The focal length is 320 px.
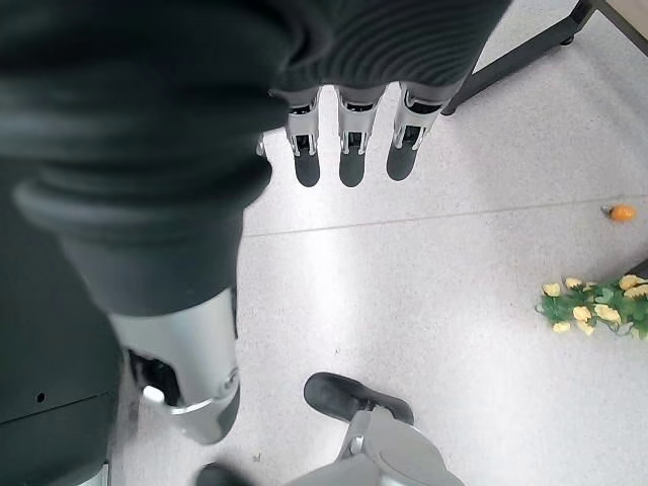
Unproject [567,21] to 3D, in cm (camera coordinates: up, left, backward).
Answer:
(40.3, -44.1, -53.5)

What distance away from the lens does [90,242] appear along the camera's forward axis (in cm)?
5.4

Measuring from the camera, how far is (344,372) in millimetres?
546

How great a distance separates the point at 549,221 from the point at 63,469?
83.5 cm

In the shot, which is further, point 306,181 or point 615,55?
point 615,55

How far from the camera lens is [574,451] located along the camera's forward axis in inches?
18.71

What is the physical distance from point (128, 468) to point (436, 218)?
2.314 ft

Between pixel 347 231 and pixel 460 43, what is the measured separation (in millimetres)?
517

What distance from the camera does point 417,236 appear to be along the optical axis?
22.45 inches

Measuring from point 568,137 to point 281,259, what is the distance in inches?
21.86

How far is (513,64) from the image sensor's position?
565 millimetres

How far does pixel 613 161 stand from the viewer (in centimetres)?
54.6

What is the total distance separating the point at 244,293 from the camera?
1.965 ft

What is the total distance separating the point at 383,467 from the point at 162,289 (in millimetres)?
211

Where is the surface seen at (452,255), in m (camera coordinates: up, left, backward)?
(0.004, -0.249, -0.555)

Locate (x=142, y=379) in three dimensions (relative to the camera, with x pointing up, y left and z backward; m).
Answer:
(-0.028, 0.039, -0.074)

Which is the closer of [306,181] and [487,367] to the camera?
[306,181]

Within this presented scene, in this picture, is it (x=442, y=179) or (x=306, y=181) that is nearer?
(x=306, y=181)

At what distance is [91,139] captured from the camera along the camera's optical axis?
44 millimetres

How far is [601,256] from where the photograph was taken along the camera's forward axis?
52.0 cm

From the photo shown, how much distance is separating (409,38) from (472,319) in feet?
1.786
